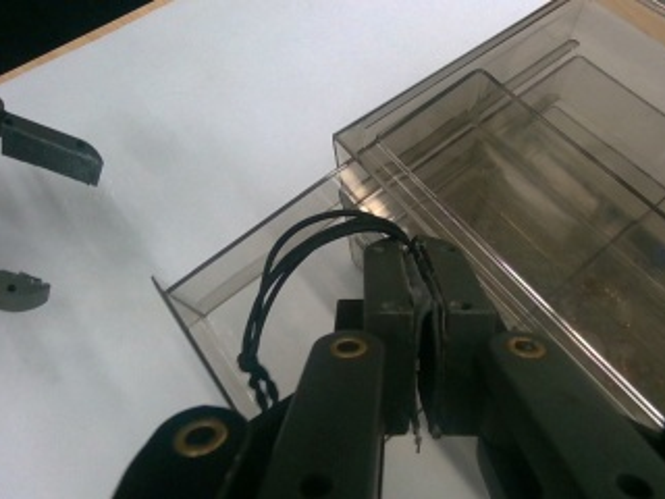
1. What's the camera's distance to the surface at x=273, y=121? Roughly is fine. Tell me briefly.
289 mm or so.
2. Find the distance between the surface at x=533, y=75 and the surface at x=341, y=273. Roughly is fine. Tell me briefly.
Estimated: 132 mm.
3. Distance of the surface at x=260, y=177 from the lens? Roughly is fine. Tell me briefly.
Maybe 272 mm.
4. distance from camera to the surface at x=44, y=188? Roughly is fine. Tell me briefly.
286 mm.
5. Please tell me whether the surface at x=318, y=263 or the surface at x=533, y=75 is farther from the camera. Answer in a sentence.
I'd go with the surface at x=318, y=263.
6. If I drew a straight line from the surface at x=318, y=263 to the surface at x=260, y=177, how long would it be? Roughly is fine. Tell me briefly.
Somewhere around 67 mm.
